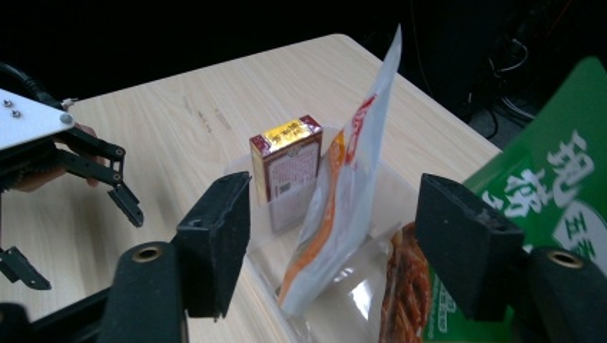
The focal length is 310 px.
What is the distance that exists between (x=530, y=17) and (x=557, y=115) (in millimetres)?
1708

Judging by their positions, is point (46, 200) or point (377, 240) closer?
point (377, 240)

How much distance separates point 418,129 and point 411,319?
1.035 ft

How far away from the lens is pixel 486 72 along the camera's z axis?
4.574 ft

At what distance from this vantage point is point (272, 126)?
1.471ft

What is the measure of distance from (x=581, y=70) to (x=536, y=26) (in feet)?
5.736

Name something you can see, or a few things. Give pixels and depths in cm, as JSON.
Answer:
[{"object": "green bag", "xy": [551, 179], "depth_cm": 13.5}, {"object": "orange bag", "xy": [344, 193], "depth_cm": 17.0}, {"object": "box", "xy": [287, 167], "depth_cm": 27.0}]

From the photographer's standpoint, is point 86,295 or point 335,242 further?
point 86,295

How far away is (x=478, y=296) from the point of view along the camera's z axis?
2.86 inches

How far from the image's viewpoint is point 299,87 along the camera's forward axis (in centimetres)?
51.0

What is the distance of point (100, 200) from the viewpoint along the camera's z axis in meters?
0.356

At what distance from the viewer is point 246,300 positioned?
291 millimetres

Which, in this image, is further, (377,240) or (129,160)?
(129,160)

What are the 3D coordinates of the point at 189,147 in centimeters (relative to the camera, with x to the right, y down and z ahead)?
(-15.1, -3.1, 41.4)

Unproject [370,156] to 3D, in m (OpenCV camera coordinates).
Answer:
(0.034, -0.008, 0.160)

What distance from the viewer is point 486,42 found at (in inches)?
46.84

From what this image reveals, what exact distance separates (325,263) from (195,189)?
0.804 ft

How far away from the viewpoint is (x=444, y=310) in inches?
6.67
